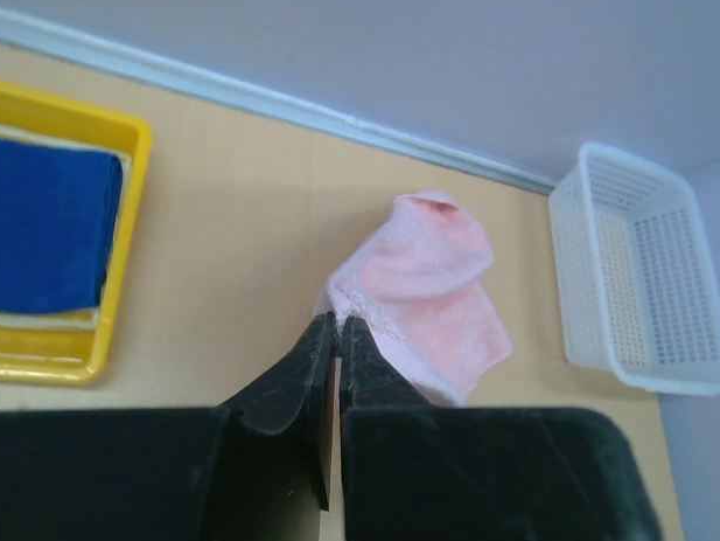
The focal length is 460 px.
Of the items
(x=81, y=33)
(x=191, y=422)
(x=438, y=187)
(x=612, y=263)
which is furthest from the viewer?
(x=612, y=263)

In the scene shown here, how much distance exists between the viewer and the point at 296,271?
52.8cm

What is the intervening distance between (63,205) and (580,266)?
62.4cm

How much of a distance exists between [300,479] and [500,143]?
0.682 meters

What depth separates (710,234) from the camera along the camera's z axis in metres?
0.714

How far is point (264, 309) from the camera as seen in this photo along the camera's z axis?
49.8 centimetres

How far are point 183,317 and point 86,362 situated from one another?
0.337 ft

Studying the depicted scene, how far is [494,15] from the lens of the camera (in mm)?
462

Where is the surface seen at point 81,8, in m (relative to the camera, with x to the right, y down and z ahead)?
(-0.281, -0.263, 0.457)

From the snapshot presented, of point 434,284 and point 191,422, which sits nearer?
point 191,422

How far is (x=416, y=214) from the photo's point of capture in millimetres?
561

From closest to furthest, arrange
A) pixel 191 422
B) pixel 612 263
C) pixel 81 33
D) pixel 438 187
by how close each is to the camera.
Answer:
pixel 191 422
pixel 81 33
pixel 438 187
pixel 612 263

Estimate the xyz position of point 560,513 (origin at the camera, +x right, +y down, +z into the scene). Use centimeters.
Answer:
(1.3, 1.6, 2.9)

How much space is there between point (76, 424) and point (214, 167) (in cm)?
52.7

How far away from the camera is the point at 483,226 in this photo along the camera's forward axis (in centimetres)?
67.8

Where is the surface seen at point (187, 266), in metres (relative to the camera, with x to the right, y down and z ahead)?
(-0.181, -0.004, 0.477)

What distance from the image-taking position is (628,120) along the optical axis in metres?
0.620

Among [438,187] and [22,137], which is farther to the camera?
[438,187]

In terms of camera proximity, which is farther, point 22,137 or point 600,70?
point 600,70

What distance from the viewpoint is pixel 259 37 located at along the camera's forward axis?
1.617 feet

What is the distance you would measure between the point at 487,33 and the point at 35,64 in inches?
18.71

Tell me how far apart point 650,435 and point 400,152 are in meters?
0.579

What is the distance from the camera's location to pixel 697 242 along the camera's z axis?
716 millimetres
